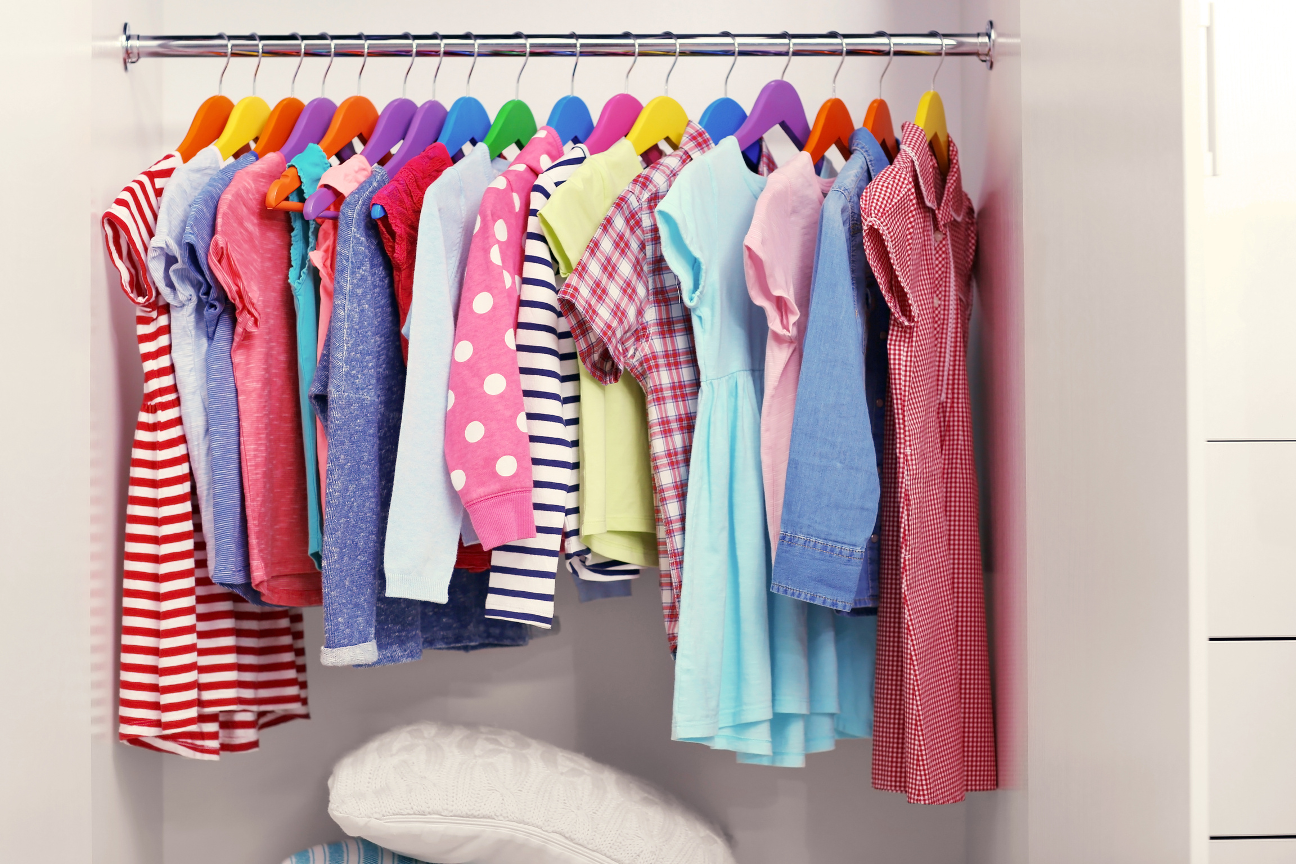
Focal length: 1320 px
What is the true length of the short sleeve near x=608, y=292, not its size in pixels? 18 cm
Estimate, in the real 3D scene, the distance from the purple plastic hanger near x=372, y=147 to the short sleeve near x=608, y=292. 30 cm
Pick the larger object: the long sleeve near x=427, y=394 or the closet rod near x=568, y=47. the closet rod
The closet rod near x=568, y=47 to the long sleeve near x=427, y=394, how far? 40 cm
